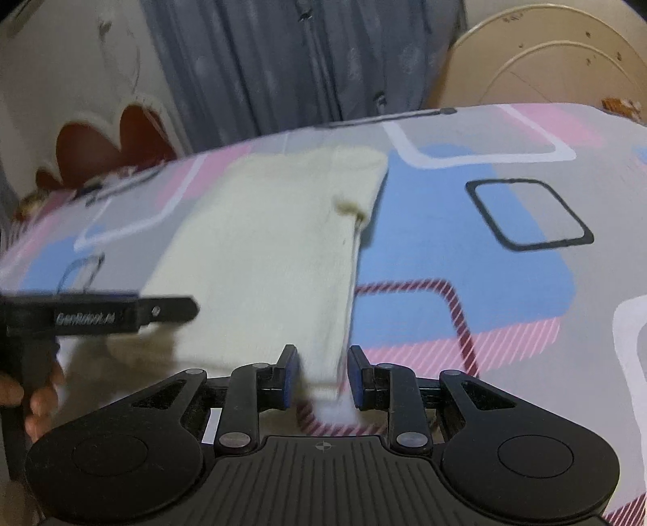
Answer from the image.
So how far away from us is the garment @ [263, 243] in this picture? It's about 0.218 meters away.
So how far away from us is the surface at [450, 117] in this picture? It's about 0.406 meters away.
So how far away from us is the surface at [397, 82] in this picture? It's about 0.996 meters away.
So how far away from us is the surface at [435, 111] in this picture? It's about 0.437 meters away.
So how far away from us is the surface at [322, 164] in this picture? It's about 0.293 meters away.
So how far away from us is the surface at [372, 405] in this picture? It's about 0.095 meters away.
